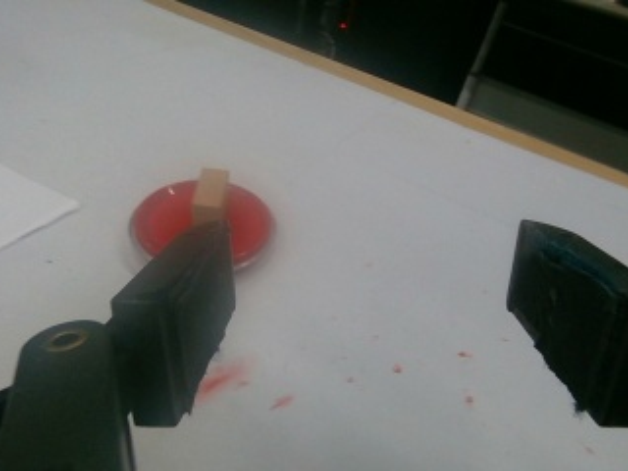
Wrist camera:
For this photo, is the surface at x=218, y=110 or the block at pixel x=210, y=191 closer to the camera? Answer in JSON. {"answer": "block at pixel x=210, y=191"}
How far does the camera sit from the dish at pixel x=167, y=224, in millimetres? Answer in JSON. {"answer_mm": 241}
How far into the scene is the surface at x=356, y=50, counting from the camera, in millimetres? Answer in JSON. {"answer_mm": 1759}
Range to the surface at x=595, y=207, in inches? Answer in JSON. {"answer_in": 14}
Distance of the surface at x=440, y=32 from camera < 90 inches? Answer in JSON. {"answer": true}
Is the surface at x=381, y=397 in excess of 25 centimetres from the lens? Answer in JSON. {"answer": false}
